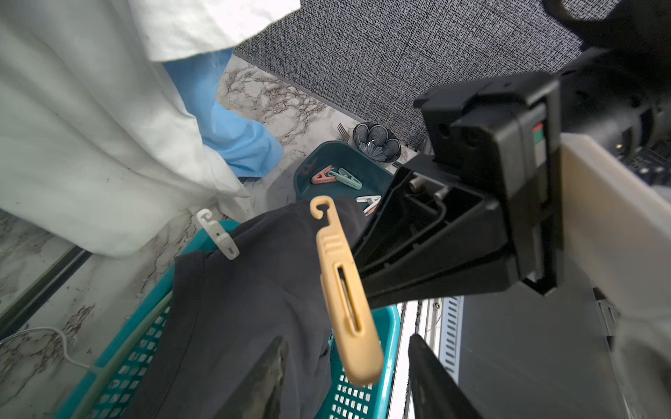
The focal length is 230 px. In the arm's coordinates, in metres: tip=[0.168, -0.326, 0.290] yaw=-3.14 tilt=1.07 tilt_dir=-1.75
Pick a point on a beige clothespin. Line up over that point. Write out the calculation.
Beige clothespin: pixel (343, 290)
Spot straight below the gripper: (343, 346)
Error right in the image ≈ -0.006 m
Error up in the image ≈ 0.015 m
Image right, in the arm's axes = (cos(yaw), sin(yaw)) = (cos(-3.14), sin(-3.14)) = (-1.000, -0.002)
Image up, in the arm's axes = (-sin(yaw), cos(yaw)) = (0.002, -1.000)
Move = error right · image right + error up · image up = -0.006 · (-1.000, -0.002) + 0.015 · (0.002, -1.000) = (0.006, -0.015) m
New position = tip + move = (0.168, -0.326) + (0.006, -0.015) = (0.174, -0.341) m
Distance to move = √(0.006² + (-0.015)²) = 0.016 m
Already lined up (within 0.02 m)? 0.016 < 0.02, so yes
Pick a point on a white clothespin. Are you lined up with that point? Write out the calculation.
White clothespin: pixel (217, 234)
Spot straight below the gripper: (343, 346)
Error right in the image ≈ -0.090 m
Error up in the image ≈ 0.104 m
Image right, in the arm's axes = (cos(yaw), sin(yaw)) = (cos(-3.14), sin(-3.14)) = (-1.000, -0.002)
Image up, in the arm's axes = (-sin(yaw), cos(yaw)) = (0.002, -1.000)
Move = error right · image right + error up · image up = -0.090 · (-1.000, -0.002) + 0.104 · (0.002, -1.000) = (0.090, -0.104) m
New position = tip + move = (0.168, -0.326) + (0.090, -0.104) = (0.258, -0.430) m
Distance to move = √(0.090² + (-0.104)²) = 0.138 m
Lined up (within 0.02 m)? 0.138 ≥ 0.02, so no
